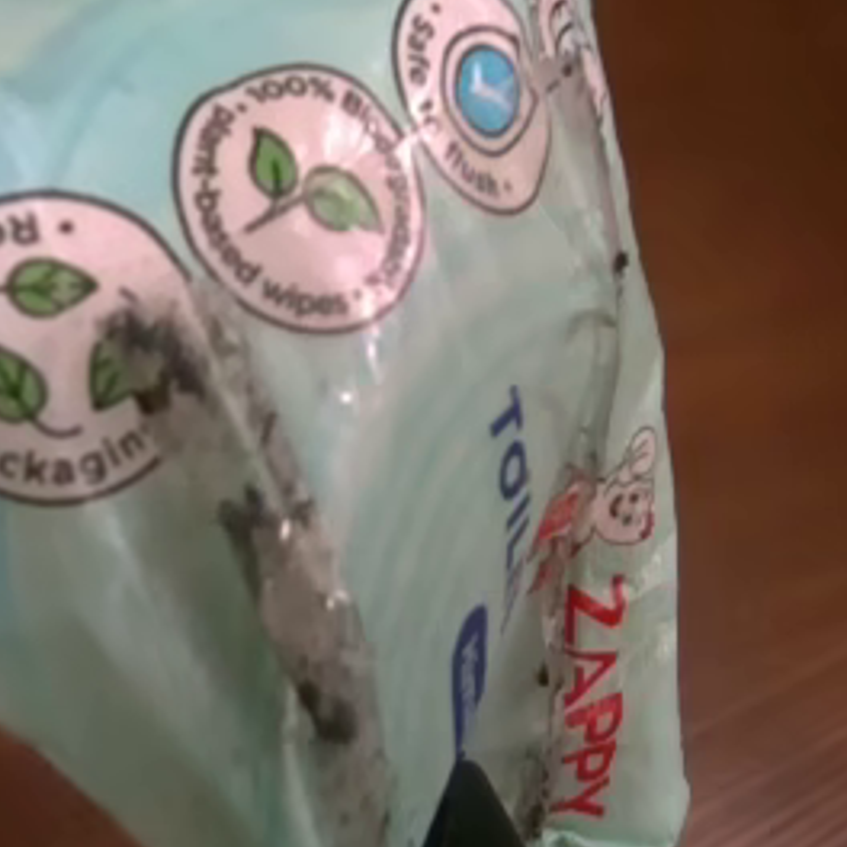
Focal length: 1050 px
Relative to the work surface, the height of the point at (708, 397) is 0.0 cm.
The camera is 35.3 cm above the work surface.
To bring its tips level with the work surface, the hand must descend 26.2 cm.
